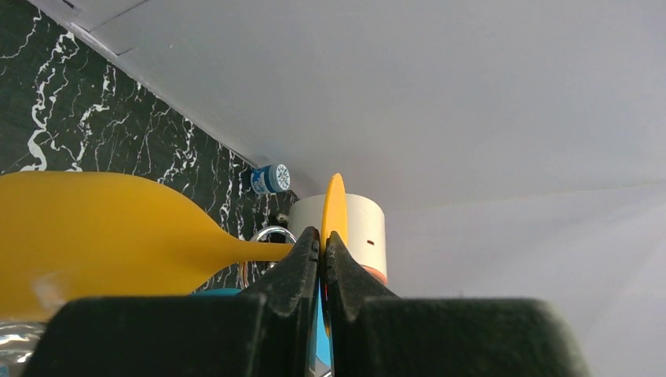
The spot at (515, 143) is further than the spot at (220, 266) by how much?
Approx. 0.525 metres.
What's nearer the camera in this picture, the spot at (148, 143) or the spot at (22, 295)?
The spot at (22, 295).
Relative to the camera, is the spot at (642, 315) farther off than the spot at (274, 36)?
Yes.
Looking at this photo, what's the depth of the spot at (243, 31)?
Approx. 0.470 metres.
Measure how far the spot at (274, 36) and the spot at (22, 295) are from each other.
Approx. 0.432 metres.
